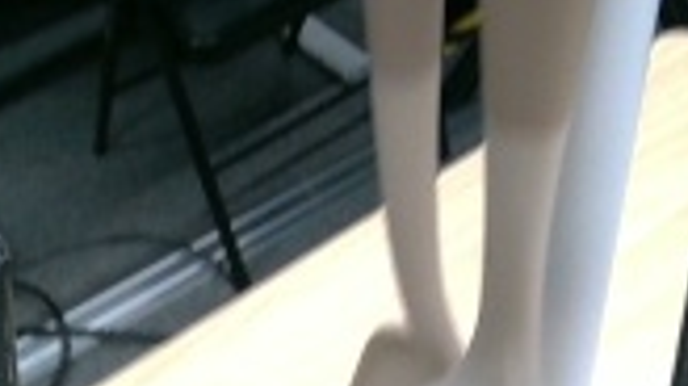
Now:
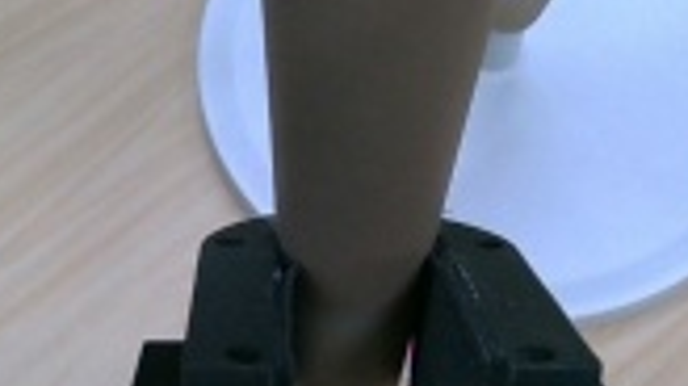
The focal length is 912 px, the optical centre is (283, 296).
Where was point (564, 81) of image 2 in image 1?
out of view
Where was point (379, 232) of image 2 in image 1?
out of view
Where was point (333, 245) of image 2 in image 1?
out of view
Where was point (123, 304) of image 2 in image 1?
out of view
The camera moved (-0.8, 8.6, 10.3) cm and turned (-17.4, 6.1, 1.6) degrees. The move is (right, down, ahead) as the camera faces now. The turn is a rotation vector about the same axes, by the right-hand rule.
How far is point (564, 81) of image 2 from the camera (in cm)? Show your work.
Match in image 1: out of view, so can't triangulate
Estimated depth: about 31.7 cm
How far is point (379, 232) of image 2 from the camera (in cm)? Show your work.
Match in image 1: out of view, so can't triangulate
Estimated depth: about 9.2 cm
